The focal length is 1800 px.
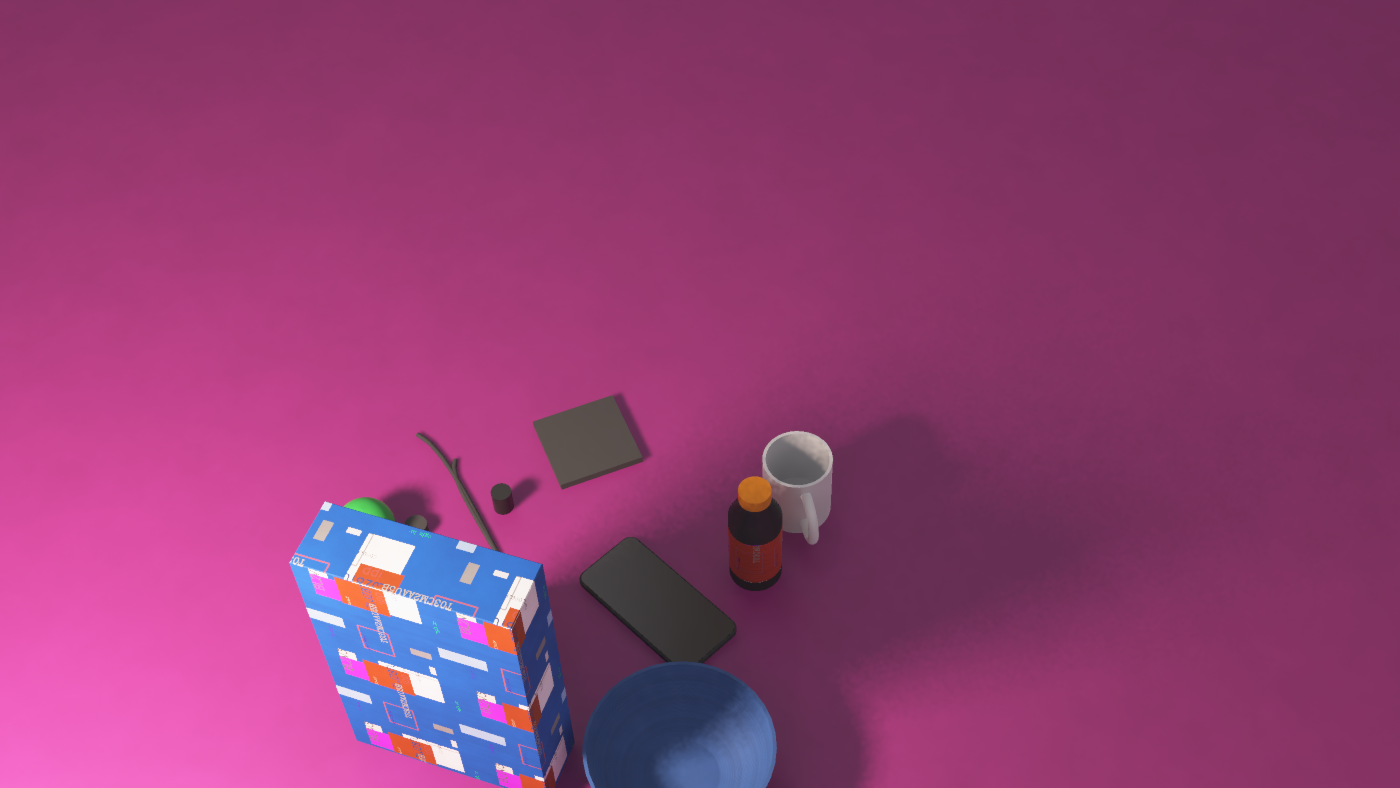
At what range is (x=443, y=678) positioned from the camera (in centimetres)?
144.6

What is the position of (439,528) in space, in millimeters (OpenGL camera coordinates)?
(-253, -131, -1749)

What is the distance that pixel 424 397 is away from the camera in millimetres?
1852

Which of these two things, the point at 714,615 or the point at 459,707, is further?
the point at 714,615

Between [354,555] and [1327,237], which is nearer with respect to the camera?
[354,555]

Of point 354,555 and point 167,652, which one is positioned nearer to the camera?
point 354,555

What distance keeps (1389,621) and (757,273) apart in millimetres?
726

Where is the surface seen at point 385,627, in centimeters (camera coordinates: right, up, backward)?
(-24.7, -18.3, -141.1)

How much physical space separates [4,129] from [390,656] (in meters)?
1.028

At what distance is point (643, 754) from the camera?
1586 millimetres

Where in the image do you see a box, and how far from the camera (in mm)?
(438, 647), 1405 mm

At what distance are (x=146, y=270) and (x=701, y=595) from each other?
0.749 metres

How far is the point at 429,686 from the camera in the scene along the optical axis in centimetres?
146.7

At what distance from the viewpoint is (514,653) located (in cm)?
136.8

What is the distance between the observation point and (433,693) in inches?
58.04

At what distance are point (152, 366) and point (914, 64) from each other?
94.3cm

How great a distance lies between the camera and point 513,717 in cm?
145.7

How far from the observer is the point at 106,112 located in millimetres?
2137
